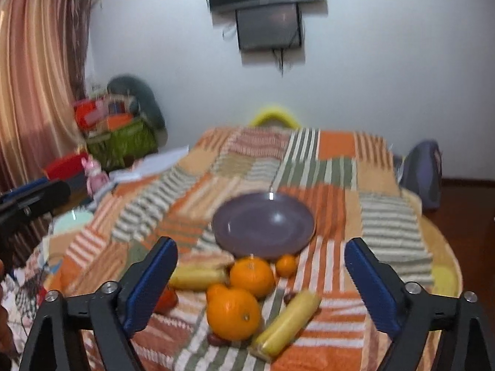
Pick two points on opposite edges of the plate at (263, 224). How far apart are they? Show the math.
Actual size ≈ 19.1 cm
Opposite edges: (211, 221), (314, 230)
Size in the image = √((314 - 211)² + (230 - 221)²) = 103 px
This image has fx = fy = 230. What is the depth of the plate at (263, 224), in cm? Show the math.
Distance from the camera = focal length × actual size / size in the image = 230 × 19.1 / 103 = 42.7 cm
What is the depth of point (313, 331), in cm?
24.2
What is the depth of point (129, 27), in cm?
134.9
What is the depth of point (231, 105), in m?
1.530
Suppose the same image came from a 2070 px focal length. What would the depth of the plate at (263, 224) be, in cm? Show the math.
Distance from the camera = focal length × actual size / size in the image = 2070 × 19.1 / 103 = 383.9 cm
